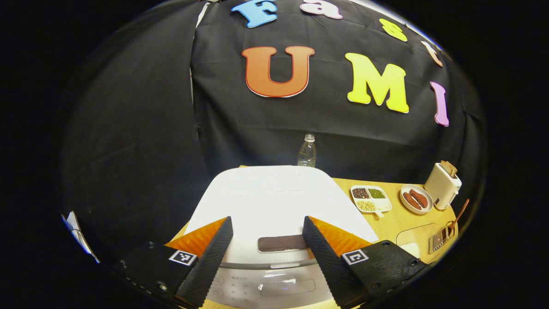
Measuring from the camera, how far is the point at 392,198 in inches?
15.44

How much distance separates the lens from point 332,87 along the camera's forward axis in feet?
1.684

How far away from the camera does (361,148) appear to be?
580 mm

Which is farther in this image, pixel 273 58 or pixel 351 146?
pixel 351 146

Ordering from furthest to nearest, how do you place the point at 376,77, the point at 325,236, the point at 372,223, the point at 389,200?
the point at 376,77 → the point at 389,200 → the point at 372,223 → the point at 325,236

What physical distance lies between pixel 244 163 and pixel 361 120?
1.927 feet

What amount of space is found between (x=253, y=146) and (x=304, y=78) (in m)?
0.401

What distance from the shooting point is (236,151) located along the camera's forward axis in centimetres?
69.0

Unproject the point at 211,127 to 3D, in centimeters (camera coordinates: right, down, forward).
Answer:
(-30.1, -14.7, 65.4)

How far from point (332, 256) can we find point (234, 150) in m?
0.670

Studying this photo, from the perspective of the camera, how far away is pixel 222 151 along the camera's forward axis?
0.700 m

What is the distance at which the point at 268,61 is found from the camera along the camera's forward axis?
505 millimetres

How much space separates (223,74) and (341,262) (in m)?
0.724

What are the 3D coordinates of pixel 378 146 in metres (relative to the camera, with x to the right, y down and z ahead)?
(0.480, -0.048, 0.559)

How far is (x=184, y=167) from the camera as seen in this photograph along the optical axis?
0.595 m

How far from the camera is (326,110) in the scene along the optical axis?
0.553 metres

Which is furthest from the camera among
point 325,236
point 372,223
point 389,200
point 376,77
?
point 376,77

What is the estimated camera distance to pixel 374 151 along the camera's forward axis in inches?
22.55

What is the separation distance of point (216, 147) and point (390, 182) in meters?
0.944

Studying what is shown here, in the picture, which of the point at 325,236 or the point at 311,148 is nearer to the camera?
the point at 325,236

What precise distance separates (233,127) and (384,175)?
2.595 ft

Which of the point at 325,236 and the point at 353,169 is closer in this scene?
the point at 325,236

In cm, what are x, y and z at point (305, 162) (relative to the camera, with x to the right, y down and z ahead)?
(9.6, 2.6, 44.4)
